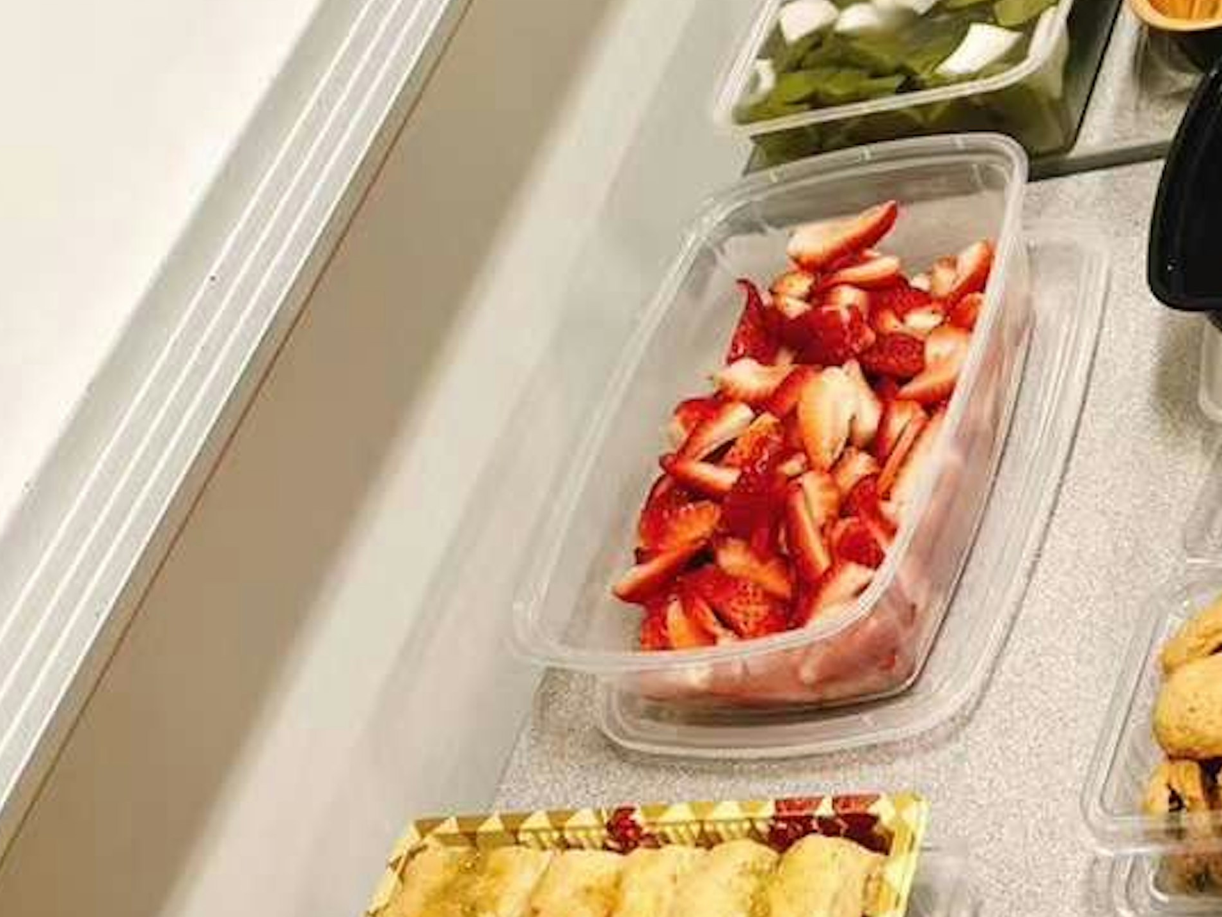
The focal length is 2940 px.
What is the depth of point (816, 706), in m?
0.86
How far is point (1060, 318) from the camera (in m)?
0.92
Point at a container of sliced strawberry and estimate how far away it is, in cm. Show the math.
Location: (796, 437)
Endpoints: (645, 686), (979, 135)
Size in pixels = sqrt((979 - 645)^2 + (686 - 135)^2) = 644 px
Actual size: about 19.7 cm
Depth = focal length * actual size / size in pixels = 2940 * 19.7 / 644 = 89.9 cm
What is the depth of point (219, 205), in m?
0.82
